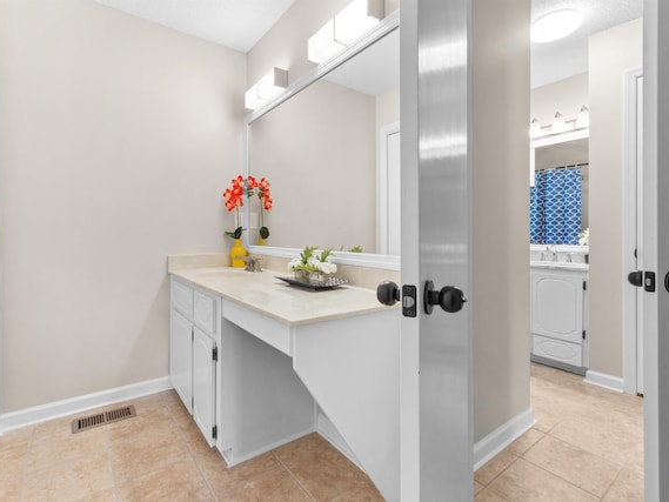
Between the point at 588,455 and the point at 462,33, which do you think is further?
the point at 588,455

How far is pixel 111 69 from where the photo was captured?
83.9 inches

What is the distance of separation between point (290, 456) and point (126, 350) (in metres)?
1.32

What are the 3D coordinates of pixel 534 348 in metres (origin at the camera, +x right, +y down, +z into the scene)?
(0.95, 0.47, 1.66)

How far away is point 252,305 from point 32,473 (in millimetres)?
1312

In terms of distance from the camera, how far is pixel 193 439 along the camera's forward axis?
1735 mm

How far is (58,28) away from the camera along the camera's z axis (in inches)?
77.6

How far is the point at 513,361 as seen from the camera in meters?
1.49

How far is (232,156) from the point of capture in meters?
2.59

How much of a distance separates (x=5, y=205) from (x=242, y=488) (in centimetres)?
190

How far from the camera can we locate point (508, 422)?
1.43 m

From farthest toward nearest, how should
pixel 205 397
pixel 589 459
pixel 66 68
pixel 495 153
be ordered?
1. pixel 66 68
2. pixel 205 397
3. pixel 495 153
4. pixel 589 459

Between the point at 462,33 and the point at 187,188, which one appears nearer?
the point at 462,33

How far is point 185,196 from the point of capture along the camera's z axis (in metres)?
2.40

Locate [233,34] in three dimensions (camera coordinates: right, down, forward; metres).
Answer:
(-0.71, -1.52, 2.41)

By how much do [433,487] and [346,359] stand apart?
1.77 feet

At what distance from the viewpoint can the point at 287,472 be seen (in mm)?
1507

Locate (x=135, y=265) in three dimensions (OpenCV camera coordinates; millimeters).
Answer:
(-1297, 93, 2229)

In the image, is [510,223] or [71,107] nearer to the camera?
[510,223]

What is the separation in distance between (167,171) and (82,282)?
2.86 ft

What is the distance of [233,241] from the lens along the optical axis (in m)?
2.63

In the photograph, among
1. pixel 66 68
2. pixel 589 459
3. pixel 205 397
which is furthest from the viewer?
pixel 66 68

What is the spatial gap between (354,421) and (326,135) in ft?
4.71
